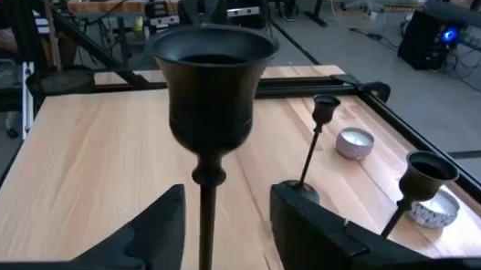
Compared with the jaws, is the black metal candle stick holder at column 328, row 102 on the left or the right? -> Right
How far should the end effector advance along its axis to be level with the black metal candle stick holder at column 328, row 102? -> Roughly 25.8 centimeters
